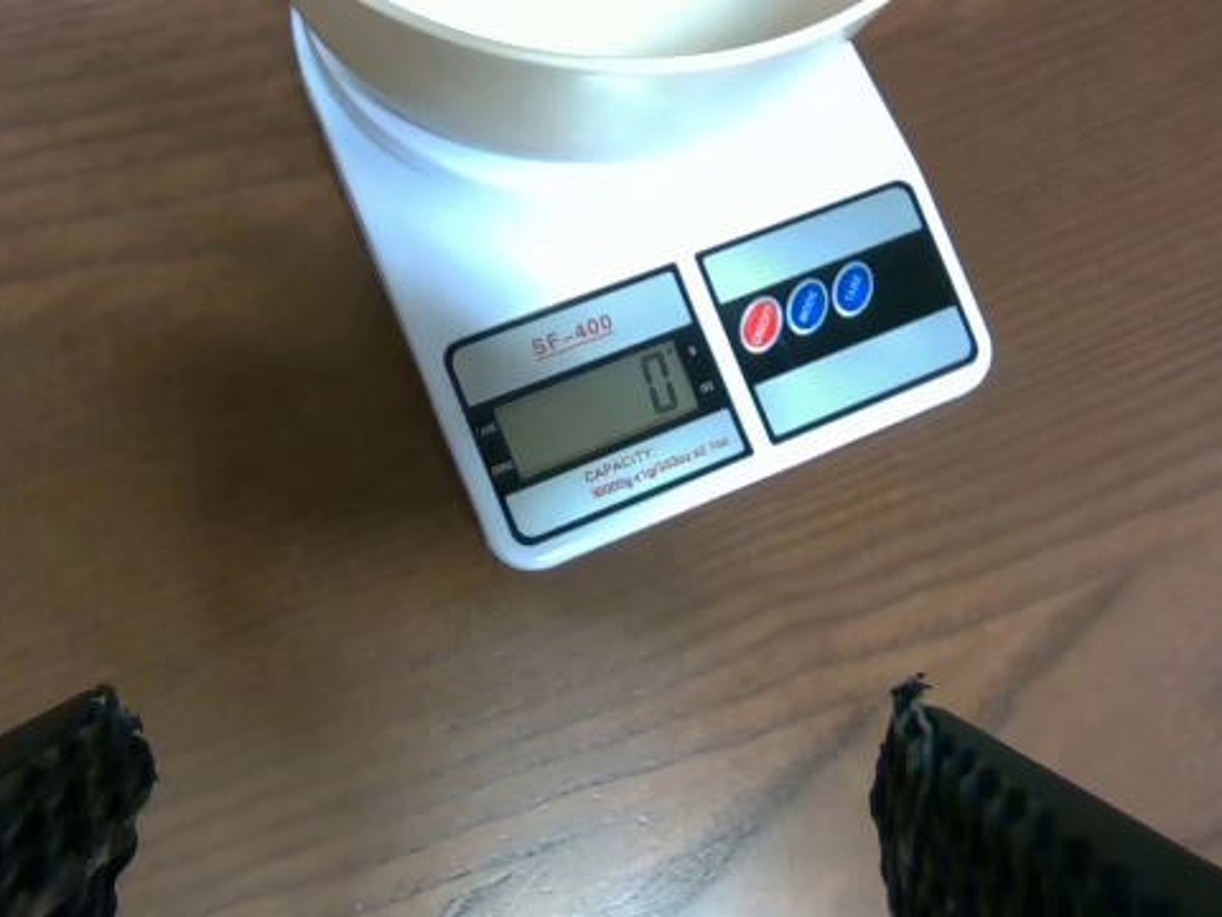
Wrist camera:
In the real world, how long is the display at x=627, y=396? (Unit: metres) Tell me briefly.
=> It comes to about 0.051 meters.
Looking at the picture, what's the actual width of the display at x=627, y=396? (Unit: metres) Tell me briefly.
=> I'd put it at 0.021 meters.
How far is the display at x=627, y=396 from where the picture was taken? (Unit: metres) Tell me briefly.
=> Depth: 0.217 meters.
